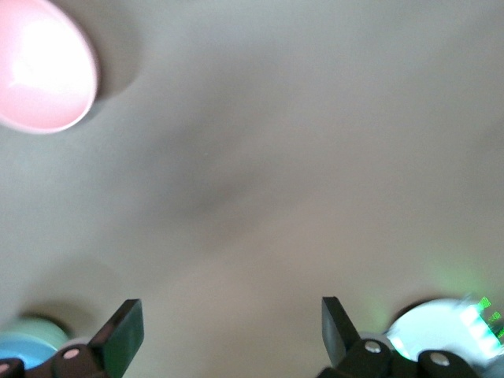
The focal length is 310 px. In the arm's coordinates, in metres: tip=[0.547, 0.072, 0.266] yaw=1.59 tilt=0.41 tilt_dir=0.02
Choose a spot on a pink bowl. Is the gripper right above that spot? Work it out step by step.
Pink bowl: pixel (43, 66)
Spot straight below the gripper: (242, 132)
Offset right in the image ≈ -0.219 m
Offset up in the image ≈ 0.085 m
Image right, in the arm's axes = (cos(yaw), sin(yaw)) = (cos(1.59), sin(1.59)) = (-0.019, 1.000)
Image up, in the arm's axes = (-sin(yaw), cos(yaw)) = (-1.000, -0.019)
Move = offset right * image right + offset up * image up = -0.219 * (-0.019, 1.000) + 0.085 * (-1.000, -0.019) = (-0.081, -0.221) m
Target = tip + move = (0.547, 0.072) + (-0.081, -0.221) = (0.466, -0.149) m
Length of the move = sqrt((-0.081)^2 + (-0.221)^2) = 0.235 m
Lined up (within 0.02 m)? 0.235 >= 0.02, so no
